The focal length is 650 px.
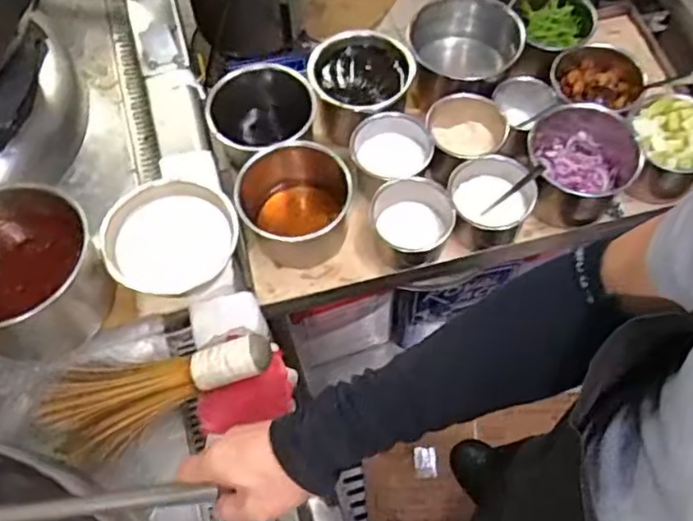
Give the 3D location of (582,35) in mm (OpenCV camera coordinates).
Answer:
(368, -348, 1029)

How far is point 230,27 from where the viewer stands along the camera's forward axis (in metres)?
1.72

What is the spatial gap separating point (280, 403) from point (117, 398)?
0.20 meters

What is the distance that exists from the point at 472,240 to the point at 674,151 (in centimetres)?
30.9

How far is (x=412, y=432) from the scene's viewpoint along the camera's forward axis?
52.1cm

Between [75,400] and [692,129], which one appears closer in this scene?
[75,400]

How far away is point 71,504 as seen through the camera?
0.59 metres

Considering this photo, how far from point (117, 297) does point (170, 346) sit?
0.334 feet

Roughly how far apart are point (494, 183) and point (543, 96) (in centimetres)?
17.0

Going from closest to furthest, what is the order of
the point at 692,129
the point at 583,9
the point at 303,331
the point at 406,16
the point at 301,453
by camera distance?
1. the point at 301,453
2. the point at 692,129
3. the point at 583,9
4. the point at 303,331
5. the point at 406,16

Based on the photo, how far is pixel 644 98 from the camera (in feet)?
3.09

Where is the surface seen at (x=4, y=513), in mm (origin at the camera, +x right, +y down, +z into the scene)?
(-321, 237, 603)

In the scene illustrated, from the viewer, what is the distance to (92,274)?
82.4cm

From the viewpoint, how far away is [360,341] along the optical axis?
4.615ft

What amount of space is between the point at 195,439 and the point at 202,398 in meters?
0.09

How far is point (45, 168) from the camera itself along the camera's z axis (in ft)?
3.30

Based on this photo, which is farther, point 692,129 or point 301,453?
point 692,129

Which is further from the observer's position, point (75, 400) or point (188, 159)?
point (188, 159)

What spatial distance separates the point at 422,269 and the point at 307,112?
314 mm

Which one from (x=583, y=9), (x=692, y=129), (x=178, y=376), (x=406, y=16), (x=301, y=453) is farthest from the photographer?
(x=406, y=16)

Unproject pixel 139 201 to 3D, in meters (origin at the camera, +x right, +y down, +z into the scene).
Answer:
(-0.265, -0.074, 0.846)

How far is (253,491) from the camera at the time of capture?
504mm

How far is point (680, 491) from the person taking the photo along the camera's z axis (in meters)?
0.30
